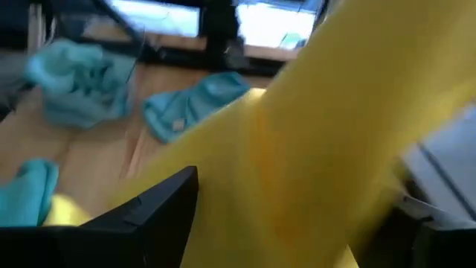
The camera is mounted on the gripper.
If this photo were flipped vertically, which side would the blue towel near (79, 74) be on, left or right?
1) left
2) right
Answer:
1
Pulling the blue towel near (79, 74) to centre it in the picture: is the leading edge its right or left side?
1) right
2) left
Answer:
1
